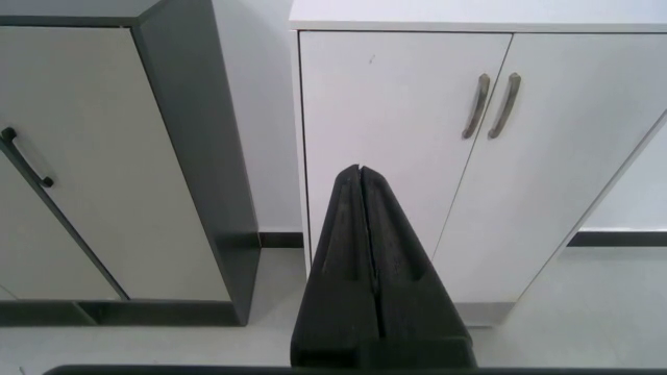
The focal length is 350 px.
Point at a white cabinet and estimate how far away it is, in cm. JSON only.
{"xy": [418, 135], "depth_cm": 47.0}
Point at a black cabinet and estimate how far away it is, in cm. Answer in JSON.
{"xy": [126, 156], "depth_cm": 49.1}
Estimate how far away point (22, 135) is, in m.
0.472
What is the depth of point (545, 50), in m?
0.387
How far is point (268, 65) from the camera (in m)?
0.682
